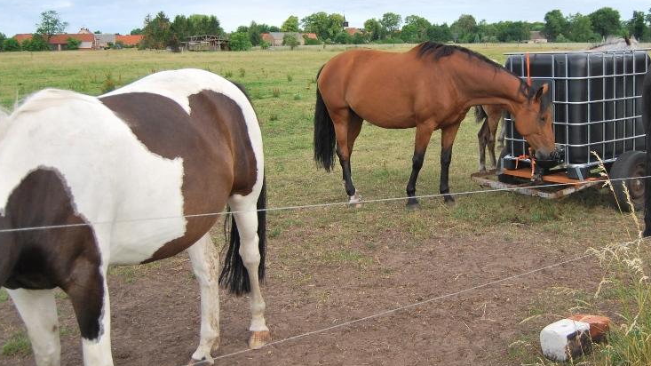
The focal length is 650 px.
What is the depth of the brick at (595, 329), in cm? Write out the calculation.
Edges: (569, 318), (609, 318)
True size ~ 25.0 cm
Size in pixels = 609 - 569 = 40 px
Distance from the camera = focal length * true size / size in pixels = 650 * 25.0 / 40 = 406.2 cm
